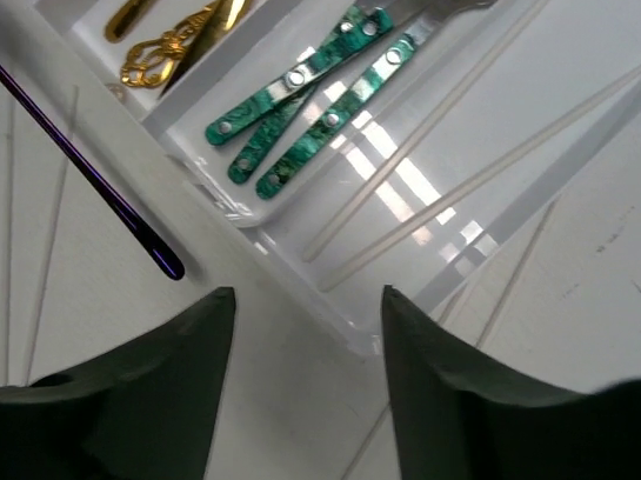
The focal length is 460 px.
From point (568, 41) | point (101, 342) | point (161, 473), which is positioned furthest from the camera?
point (101, 342)

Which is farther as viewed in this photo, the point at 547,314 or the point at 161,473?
the point at 547,314

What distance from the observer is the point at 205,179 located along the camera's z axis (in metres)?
0.265

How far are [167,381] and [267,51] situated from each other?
21.7 centimetres

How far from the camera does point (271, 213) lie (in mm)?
262

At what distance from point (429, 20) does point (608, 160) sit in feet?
0.425

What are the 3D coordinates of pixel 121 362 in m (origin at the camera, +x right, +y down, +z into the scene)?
(-0.037, 0.023, 0.086)

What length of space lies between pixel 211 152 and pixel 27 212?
4.75 inches

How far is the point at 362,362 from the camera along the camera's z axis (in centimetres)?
27.7

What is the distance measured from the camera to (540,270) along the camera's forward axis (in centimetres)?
26.7

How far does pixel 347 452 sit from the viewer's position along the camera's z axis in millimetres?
282

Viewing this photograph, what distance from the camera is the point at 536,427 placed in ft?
0.146

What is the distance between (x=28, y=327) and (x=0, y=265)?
42 mm

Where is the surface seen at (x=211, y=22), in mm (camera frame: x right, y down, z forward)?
(-61, -120, 257)

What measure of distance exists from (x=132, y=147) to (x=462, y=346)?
0.238m

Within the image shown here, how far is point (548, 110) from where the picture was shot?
10.12 inches

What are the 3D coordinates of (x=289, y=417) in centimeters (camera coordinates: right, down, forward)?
(-1.9, 10.9, 28.2)

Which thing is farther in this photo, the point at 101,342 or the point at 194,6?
the point at 101,342

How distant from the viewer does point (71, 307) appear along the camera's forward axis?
0.928ft

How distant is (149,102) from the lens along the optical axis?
0.872 ft

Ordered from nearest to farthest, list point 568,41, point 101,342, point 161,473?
point 161,473
point 568,41
point 101,342

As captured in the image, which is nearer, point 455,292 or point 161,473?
point 161,473

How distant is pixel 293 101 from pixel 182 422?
19.2cm
